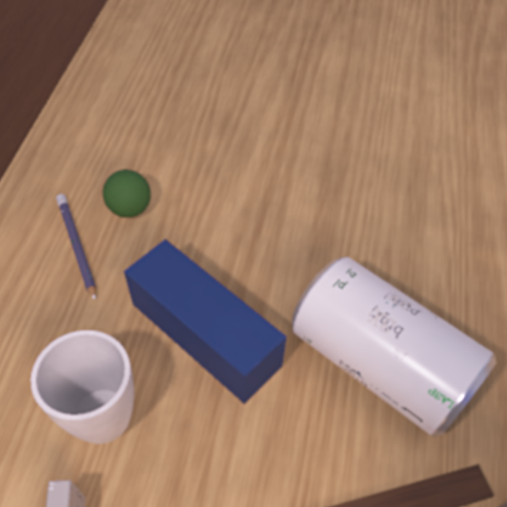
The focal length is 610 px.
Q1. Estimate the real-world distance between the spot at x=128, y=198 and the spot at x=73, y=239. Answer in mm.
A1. 56 mm

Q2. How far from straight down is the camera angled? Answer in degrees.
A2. 37 deg

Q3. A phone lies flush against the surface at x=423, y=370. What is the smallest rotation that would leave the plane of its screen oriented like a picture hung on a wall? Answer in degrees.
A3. 57 deg

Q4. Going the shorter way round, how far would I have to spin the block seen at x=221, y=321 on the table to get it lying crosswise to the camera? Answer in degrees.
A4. 43 deg

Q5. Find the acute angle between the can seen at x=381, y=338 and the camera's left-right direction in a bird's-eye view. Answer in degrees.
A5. 41 deg

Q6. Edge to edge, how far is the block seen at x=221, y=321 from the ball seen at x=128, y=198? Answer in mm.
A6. 58 mm

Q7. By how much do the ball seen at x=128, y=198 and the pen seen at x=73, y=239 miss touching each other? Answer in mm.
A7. 30 mm

